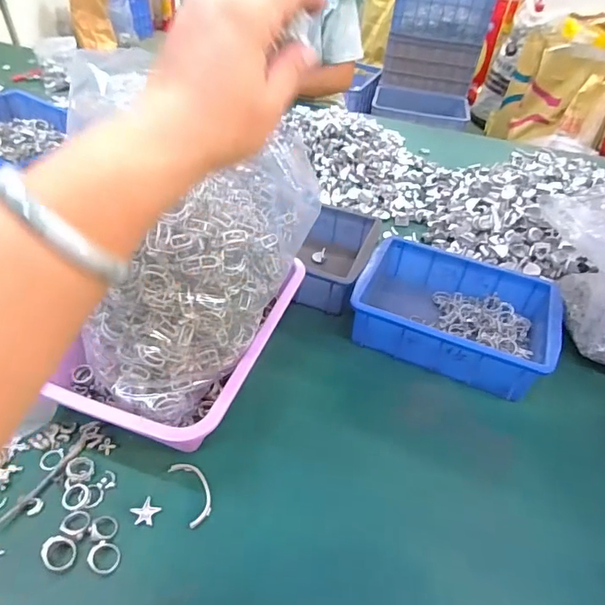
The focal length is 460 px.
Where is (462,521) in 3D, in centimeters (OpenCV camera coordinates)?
(16.1, 22.1, 46.5)

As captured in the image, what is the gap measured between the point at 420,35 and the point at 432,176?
5.956ft

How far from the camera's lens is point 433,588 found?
1.358ft

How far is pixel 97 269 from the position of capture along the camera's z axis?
0.651 feet

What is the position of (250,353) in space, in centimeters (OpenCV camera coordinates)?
(-5.4, 5.2, 47.2)

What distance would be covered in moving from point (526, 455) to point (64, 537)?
478 millimetres

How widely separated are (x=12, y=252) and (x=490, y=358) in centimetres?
48.6

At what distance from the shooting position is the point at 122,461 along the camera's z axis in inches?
18.11

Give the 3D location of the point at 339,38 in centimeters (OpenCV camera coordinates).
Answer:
(9.3, -66.2, 115.6)

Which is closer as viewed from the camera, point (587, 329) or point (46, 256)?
point (46, 256)

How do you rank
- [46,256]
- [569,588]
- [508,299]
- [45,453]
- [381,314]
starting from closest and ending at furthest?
[46,256] < [569,588] < [45,453] < [381,314] < [508,299]

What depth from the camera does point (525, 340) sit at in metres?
0.611

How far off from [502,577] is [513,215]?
547mm

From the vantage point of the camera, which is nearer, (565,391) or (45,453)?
(45,453)

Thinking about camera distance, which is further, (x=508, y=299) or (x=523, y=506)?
(x=508, y=299)

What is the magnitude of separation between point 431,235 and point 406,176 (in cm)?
20.9

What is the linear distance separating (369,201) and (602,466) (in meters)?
0.538

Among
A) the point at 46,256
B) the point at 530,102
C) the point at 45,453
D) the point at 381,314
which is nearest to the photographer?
the point at 46,256

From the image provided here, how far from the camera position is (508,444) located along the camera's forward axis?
20.94 inches

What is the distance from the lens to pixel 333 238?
739 mm

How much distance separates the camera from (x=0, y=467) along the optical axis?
17.48 inches

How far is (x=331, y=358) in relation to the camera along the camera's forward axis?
1.940 ft

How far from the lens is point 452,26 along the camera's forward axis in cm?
227.0
